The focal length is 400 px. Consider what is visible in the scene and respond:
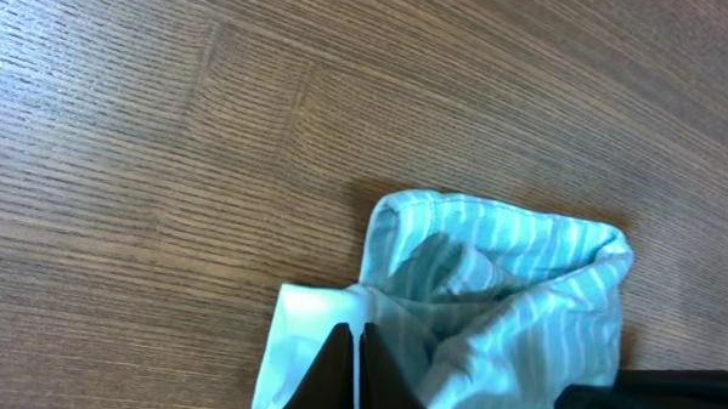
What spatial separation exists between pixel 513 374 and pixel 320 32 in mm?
174

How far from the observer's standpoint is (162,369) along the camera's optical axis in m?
0.15

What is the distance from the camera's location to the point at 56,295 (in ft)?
0.46

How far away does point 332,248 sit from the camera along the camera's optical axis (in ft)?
0.55

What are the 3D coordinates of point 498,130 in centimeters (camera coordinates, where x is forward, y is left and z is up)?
(18.4, -6.3, 3.5)

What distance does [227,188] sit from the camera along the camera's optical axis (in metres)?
0.15

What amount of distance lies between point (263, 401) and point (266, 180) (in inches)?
3.65

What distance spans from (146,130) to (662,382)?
26.1 cm

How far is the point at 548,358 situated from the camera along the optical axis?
7.58 inches

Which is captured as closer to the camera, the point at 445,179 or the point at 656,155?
the point at 445,179

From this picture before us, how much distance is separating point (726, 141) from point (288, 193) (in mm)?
257

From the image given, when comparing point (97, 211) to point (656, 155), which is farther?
point (656, 155)

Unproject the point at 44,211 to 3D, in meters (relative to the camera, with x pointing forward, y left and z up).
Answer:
(0.134, 0.110, -0.003)

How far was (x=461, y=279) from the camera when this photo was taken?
0.577 feet

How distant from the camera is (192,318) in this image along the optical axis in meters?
0.15

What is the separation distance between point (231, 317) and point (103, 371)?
0.05 metres

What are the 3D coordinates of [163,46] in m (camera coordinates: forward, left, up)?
(0.137, 0.071, 0.056)

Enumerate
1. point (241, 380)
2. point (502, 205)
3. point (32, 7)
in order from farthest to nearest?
1. point (502, 205)
2. point (241, 380)
3. point (32, 7)

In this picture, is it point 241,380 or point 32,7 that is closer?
point 32,7

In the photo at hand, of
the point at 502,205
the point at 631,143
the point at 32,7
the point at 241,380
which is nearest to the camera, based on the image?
the point at 32,7

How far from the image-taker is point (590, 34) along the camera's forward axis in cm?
19.1

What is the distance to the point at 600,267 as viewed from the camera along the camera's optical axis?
0.649 feet

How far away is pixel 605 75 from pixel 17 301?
270 millimetres
